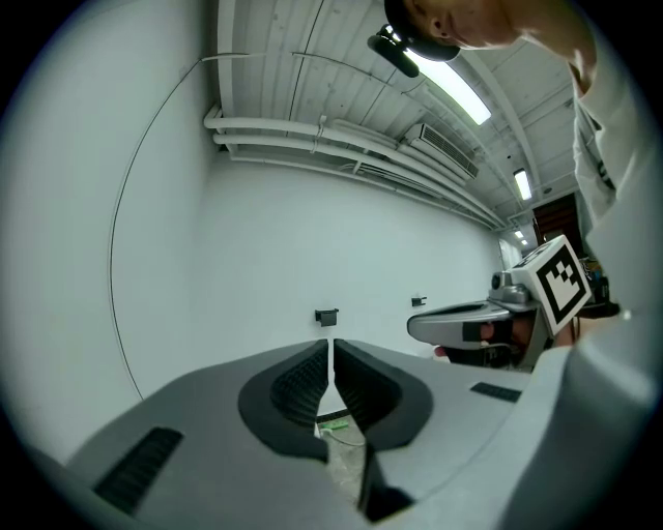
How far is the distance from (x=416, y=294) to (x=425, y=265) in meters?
0.416

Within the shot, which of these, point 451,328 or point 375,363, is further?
point 451,328

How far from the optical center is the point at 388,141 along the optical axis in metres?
1.390

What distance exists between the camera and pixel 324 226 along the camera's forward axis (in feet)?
4.805

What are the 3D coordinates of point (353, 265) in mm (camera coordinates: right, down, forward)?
(224, 10, 1485)

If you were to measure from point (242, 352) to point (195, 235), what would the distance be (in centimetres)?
103.7

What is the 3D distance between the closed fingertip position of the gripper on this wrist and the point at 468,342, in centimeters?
13.1

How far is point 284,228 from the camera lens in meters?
1.334

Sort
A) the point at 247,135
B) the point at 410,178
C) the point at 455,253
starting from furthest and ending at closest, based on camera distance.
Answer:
the point at 455,253 → the point at 410,178 → the point at 247,135

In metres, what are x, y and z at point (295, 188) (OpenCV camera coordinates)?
(-0.344, -0.752, 1.441)

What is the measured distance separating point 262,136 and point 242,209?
2.246 feet

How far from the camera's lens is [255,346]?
1.077 meters

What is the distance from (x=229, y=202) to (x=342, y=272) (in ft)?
4.008

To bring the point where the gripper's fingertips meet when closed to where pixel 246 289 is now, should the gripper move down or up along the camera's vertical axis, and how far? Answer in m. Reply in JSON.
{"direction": "down", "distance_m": 0.144}

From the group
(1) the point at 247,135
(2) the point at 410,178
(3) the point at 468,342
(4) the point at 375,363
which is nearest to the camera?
(4) the point at 375,363

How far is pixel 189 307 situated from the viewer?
3.093 feet

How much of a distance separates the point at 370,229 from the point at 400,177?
88.5cm

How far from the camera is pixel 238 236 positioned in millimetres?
1192

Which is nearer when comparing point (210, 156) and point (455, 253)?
point (210, 156)

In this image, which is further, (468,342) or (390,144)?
(390,144)

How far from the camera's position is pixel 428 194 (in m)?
2.058

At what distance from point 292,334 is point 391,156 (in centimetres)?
191.0

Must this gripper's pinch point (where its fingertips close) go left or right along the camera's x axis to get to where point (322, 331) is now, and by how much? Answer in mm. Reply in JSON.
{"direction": "left", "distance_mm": 74}

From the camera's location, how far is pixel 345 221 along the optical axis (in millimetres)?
1553

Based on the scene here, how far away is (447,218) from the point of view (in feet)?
7.370

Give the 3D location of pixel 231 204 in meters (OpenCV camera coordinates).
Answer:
(-0.885, -0.539, 1.212)

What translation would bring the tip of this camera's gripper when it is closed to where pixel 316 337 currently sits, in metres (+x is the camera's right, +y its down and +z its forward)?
(-0.126, 0.570, 1.135)
